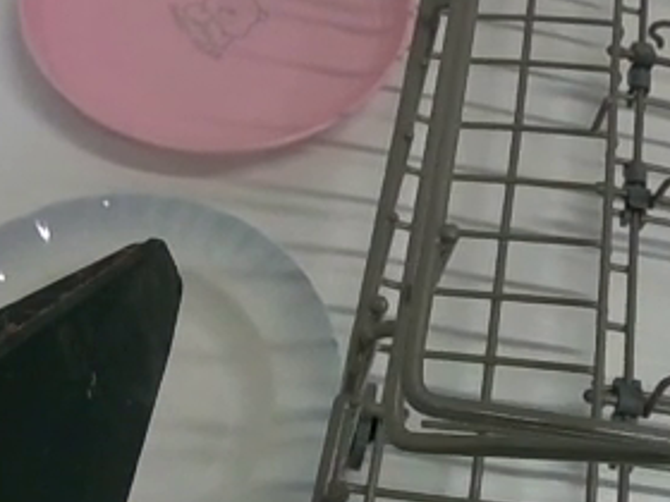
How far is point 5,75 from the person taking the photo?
19.24 inches

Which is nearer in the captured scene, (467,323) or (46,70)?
(467,323)

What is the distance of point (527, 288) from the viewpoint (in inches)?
17.17

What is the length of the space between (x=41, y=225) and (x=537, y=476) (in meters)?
0.241

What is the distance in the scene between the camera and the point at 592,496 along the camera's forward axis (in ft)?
1.283

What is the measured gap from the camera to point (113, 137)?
0.476 meters

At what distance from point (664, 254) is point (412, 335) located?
11.33 inches

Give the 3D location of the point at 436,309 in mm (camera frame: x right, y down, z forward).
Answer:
(47, 26, 429)

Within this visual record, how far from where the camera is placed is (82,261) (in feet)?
1.445

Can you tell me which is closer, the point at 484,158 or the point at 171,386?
the point at 171,386

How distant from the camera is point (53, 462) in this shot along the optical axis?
0.119 metres

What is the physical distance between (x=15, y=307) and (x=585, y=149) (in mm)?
387

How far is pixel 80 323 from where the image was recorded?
125mm

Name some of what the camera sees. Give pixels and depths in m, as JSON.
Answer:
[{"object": "pink plate", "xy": [211, 1], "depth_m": 0.510}, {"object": "pale white plate", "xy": [235, 419], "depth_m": 0.411}]

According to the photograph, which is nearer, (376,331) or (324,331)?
(376,331)

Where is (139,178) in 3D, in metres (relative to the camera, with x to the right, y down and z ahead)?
(-0.091, -0.036, 0.467)

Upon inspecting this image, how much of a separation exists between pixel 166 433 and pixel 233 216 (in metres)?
0.095

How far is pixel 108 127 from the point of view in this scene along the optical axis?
46.4 centimetres
